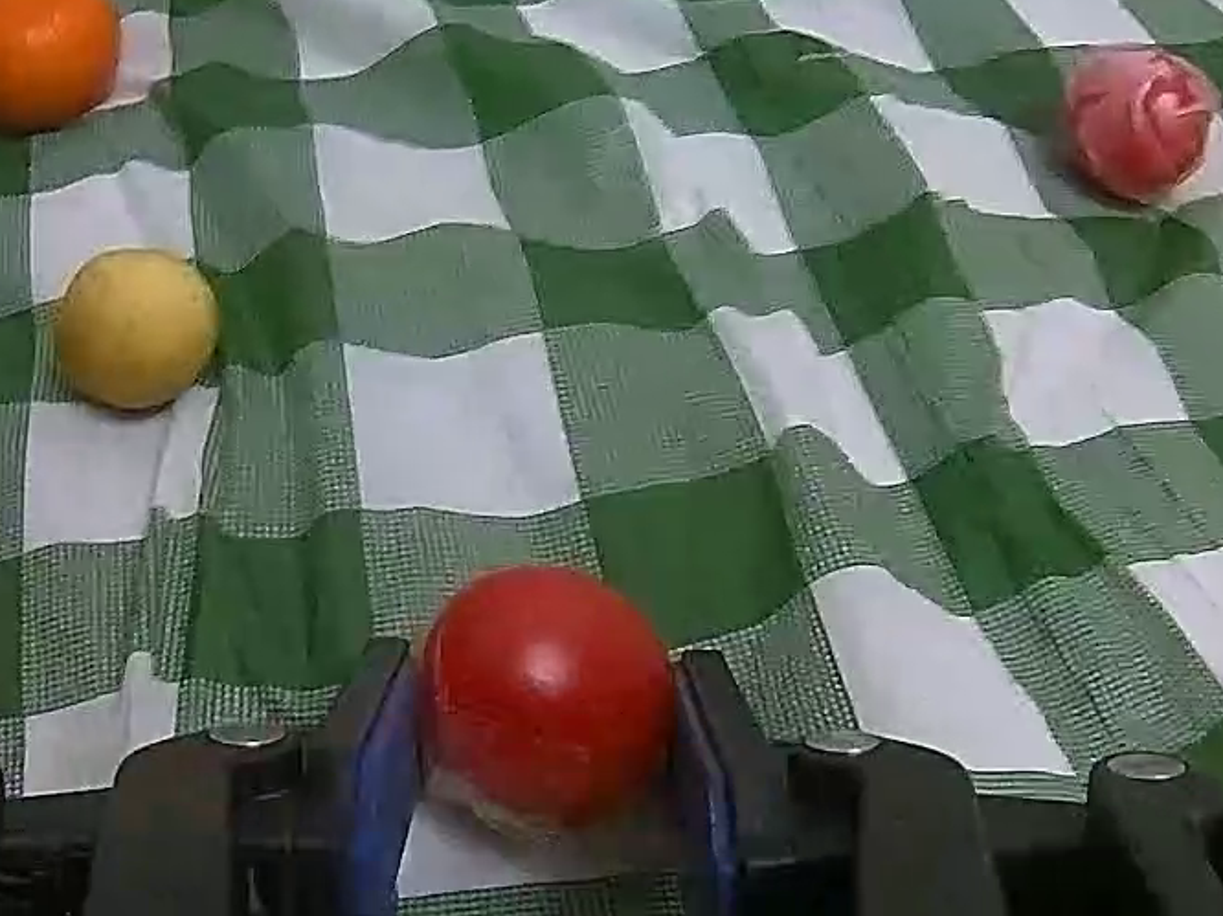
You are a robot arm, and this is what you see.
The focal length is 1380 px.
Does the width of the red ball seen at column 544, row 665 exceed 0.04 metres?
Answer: No.
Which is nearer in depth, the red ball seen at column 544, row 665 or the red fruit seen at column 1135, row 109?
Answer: The red ball.
